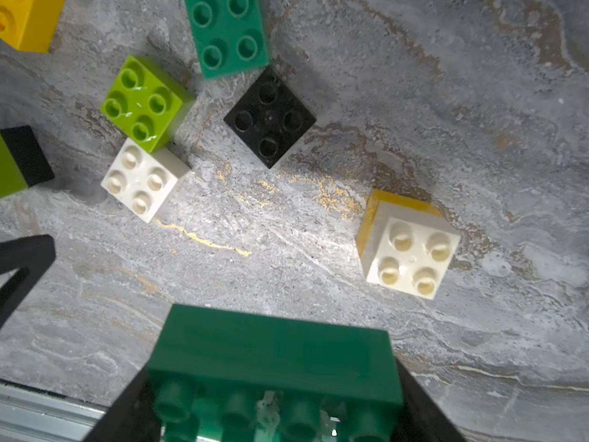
Input: the black square located at x=270, y=118 broader than 0.015 m
Output: Yes
Input: What is the depth value of the black square located at x=270, y=118?
Output: About 0.146 m
